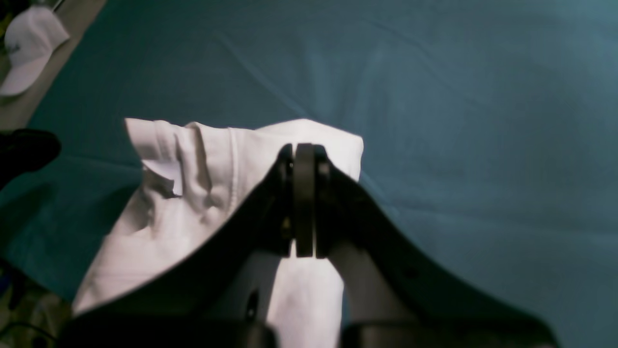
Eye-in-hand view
Check whether the distance from the camera to the white cap is below 1 metre. It may not be in the frame, in which case answer "n/a".
Yes
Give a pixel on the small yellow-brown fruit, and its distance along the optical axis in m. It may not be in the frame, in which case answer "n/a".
n/a
